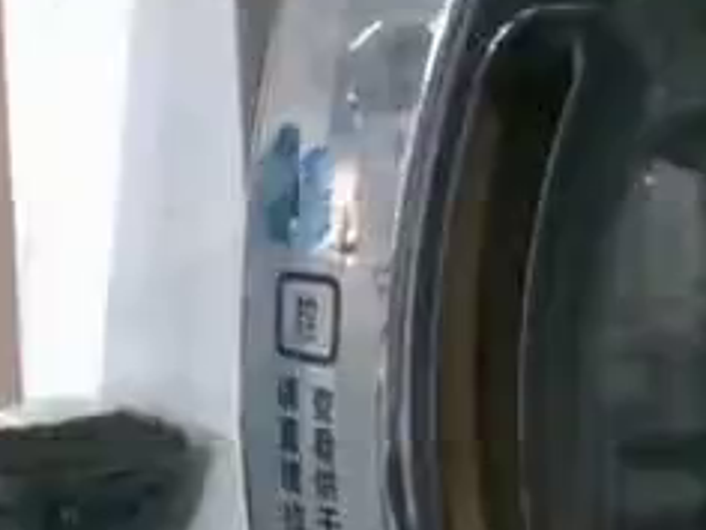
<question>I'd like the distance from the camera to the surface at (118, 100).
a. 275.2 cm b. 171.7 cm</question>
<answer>b. 171.7 cm</answer>
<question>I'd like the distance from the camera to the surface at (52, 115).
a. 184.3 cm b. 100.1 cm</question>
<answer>a. 184.3 cm</answer>
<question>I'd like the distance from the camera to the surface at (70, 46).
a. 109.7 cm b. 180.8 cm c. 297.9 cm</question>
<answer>b. 180.8 cm</answer>
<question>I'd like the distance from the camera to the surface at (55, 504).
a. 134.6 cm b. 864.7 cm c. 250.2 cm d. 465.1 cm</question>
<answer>a. 134.6 cm</answer>
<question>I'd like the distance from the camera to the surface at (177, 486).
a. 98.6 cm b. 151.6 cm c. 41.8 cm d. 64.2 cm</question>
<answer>b. 151.6 cm</answer>
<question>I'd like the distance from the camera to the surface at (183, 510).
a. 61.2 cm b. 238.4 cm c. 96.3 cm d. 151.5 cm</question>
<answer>d. 151.5 cm</answer>
